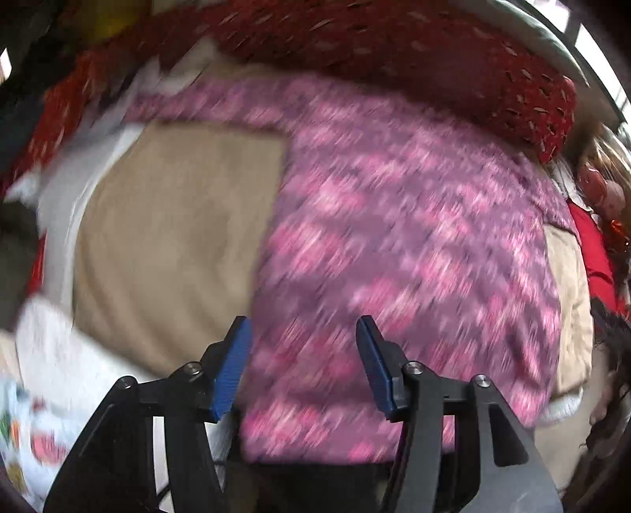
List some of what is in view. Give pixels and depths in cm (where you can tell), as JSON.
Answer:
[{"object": "dark red patterned cushion", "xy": [394, 51]}, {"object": "tan blanket", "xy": [174, 229], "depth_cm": 21.7}]

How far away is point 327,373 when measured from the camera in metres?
0.175

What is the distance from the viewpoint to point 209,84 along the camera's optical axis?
13.52 inches

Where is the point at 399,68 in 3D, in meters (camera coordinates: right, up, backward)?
(0.196, 0.433, -0.393)

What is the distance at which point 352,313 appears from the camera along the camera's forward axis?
0.620 ft

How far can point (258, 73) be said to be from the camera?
37.3 centimetres

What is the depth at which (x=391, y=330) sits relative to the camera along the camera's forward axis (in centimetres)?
18.2

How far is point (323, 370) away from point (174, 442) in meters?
0.147

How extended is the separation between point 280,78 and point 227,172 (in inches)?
11.05

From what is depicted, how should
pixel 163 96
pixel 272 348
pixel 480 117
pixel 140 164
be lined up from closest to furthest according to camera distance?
pixel 272 348
pixel 140 164
pixel 163 96
pixel 480 117

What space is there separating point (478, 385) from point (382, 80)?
60.3 centimetres

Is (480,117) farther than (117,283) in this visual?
Yes

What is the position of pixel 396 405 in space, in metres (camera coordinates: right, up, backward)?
(0.026, -0.045, -0.062)

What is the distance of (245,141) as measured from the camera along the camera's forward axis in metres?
0.269

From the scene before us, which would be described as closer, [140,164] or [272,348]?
[272,348]

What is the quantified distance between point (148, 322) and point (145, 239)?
8.5 centimetres

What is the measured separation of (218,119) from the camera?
291 millimetres

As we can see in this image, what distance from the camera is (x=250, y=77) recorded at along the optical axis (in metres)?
0.362
